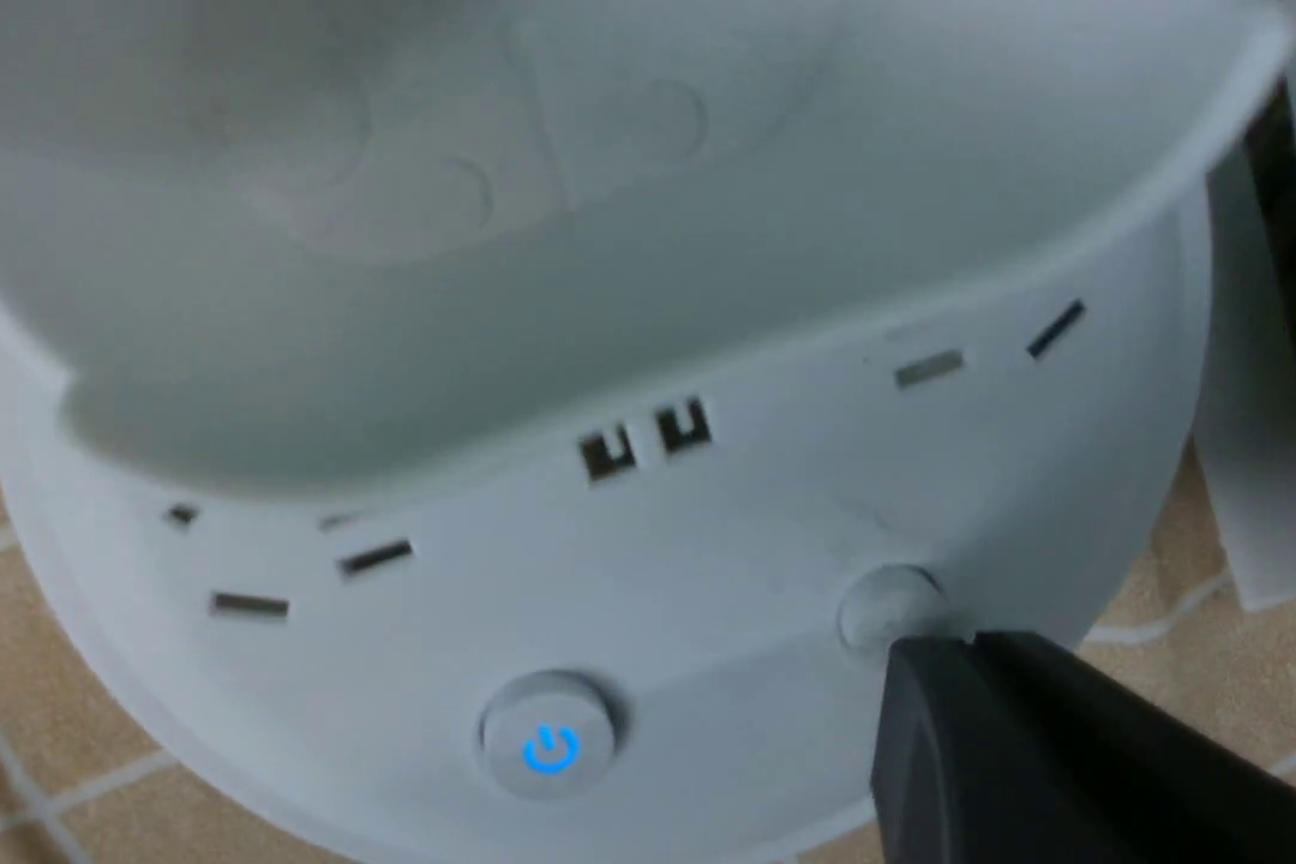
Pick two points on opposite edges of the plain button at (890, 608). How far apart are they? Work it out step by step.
Actual size ≈ 1.3 cm
Edge pixels: (837, 625), (943, 592)
Size in pixels = √((943 - 837)² + (625 - 592)²) = 111 px
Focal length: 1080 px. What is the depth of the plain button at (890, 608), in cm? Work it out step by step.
Depth = focal length × actual size / size in pixels = 1080 × 1.3 / 111 = 12.6 cm
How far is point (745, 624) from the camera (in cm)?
12.4
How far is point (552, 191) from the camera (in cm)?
10.8
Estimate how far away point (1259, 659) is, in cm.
17.1
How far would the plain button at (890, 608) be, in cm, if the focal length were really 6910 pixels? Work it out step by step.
Depth = focal length × actual size / size in pixels = 6910 × 1.3 / 111 = 80.9 cm
